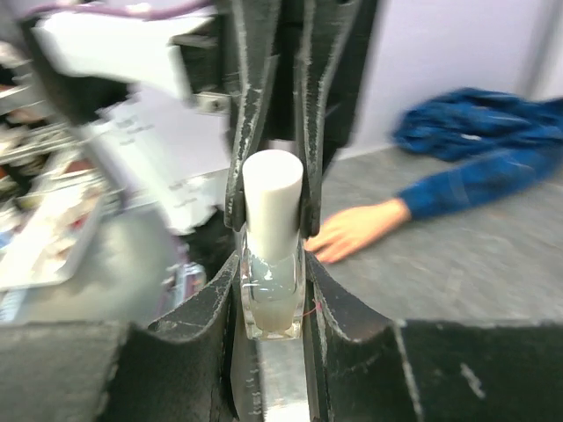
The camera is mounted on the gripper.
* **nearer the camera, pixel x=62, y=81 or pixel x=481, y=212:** Pixel x=62, y=81
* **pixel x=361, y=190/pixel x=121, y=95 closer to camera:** Pixel x=121, y=95
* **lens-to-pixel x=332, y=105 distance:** 5.9 inches
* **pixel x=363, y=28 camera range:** 5.5 inches
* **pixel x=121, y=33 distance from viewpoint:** 11.5 inches
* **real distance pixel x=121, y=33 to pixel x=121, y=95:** 6.0 inches
